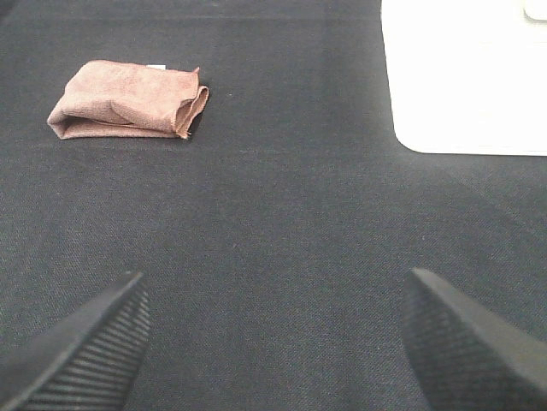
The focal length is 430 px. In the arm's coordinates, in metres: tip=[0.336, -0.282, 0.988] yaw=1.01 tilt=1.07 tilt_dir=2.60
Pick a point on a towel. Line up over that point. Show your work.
Towel: pixel (113, 98)
Going straight down, the gripper lands: below the image
Gap right in the image: about -0.180 m
Gap up in the image: about 0.341 m
Image right, in the arm's axes = (cos(yaw), sin(yaw)) = (cos(1.01), sin(1.01)) = (0.532, 0.847)
Image up, in the arm's axes = (-sin(yaw), cos(yaw)) = (-0.847, 0.532)
Move = gap right * image right + gap up * image up = -0.180 * (0.532, 0.847) + 0.341 * (-0.847, 0.532) = (-0.385, 0.029) m
Goal = tip + move = (0.336, -0.282) + (-0.385, 0.029) = (-0.049, -0.253) m
Distance to move = sqrt((-0.385)^2 + 0.029^2) = 0.386 m
Lined up before moving (within 0.02 m)? 0.386 >= 0.02, so no
